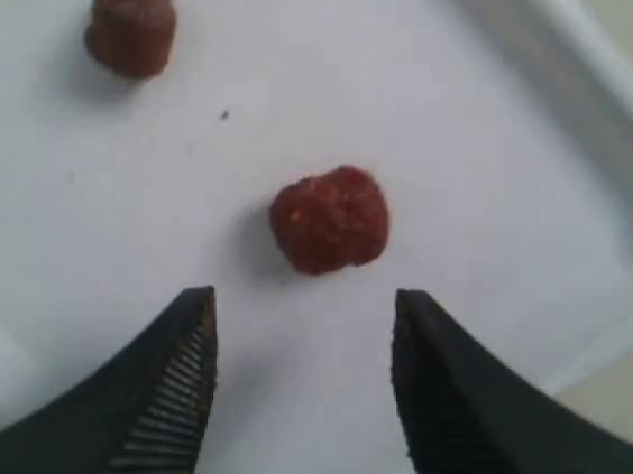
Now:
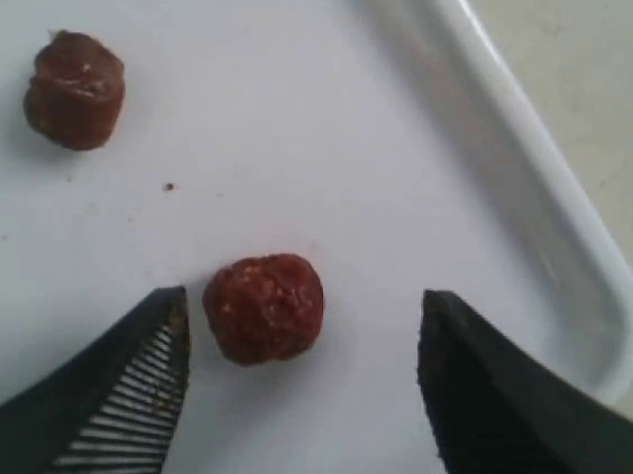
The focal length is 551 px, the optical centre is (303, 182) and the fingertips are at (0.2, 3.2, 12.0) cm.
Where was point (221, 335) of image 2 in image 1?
[289, 249]
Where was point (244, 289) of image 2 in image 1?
[310, 198]
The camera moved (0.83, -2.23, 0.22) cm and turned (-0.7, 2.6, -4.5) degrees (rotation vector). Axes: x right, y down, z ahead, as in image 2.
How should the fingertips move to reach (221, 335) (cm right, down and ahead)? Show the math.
Same point in image 1: (289, 249)
Lens distortion: small
With the camera's turn undone = (289, 249) rotated by (0.7, -2.6, 4.5) degrees = (259, 240)
Shift in y = 240 - 335 = -95 px
Pixels from centre = 240 - 182 = 58 px
Depth = (focal length * move down - pixels from centre * move ahead) / shift = (551 * (-2.23) - 58 * 0.22) / (-95) = (-1228.73 - 12.76) / (-95) = -1241.49 / (-95) = 13.1 cm
Right of the camera = (x - centre x) * depth / focal length = (221 - 303) * 13.1 / 551 = -1.9 cm
Down from the camera = (y - centre y) * depth / focal length = (335 - 182) * 13.1 / 551 = 3.6 cm
From the fingertips = (right, down, depth) - fingertips = (-1.9, 3.6, 13.1) - (0.2, 3.2, 12.0) = (-2.1, 0.4, 1.1) cm
Would the fingertips close on that exact spot? maybe
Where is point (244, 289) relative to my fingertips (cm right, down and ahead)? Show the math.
Same point in image 1: (310, 198)
Lens distortion: small
With the camera's turn undone = (310, 198) rotated by (0.7, -2.6, 4.5) degrees = (284, 191)
Shift in y = 191 - 289 = -98 px
Pixels from centre = 191 - 182 = 9 px
Depth = (focal length * move down - pixels from centre * move ahead) / shift = (551 * (-2.23) - 9 * 0.22) / (-98) = (-1228.73 - 1.98) / (-98) = -1230.71 / (-98) = 12.6 cm
Right of the camera = (x - centre x) * depth / focal length = (244 - 303) * 12.6 / 551 = -1.3 cm
Down from the camera = (y - centre y) * depth / focal length = (289 - 182) * 12.6 / 551 = 2.4 cm
From the fingertips = (right, down, depth) - fingertips = (-1.3, 2.4, 12.6) - (0.2, 3.2, 12.0) = (-1.5, -0.8, 0.6) cm
Would the fingertips close on that exact spot? maybe
